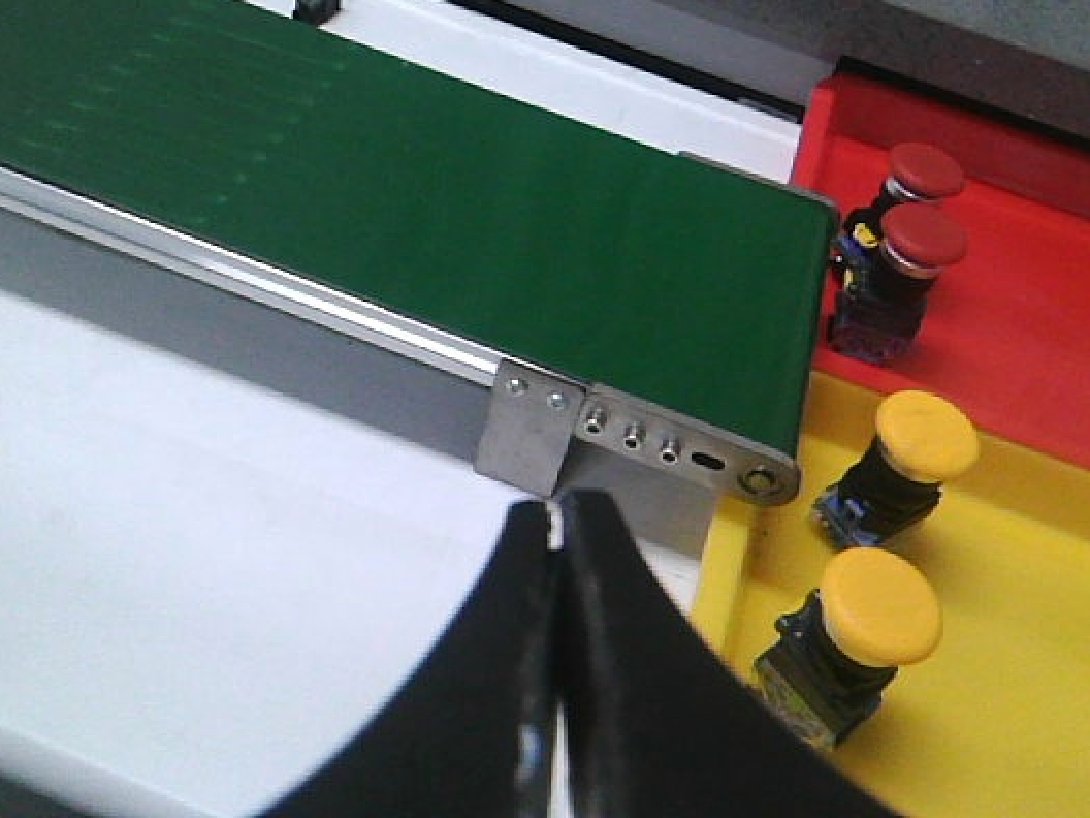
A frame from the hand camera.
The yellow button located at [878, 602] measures 1.4 inches across.
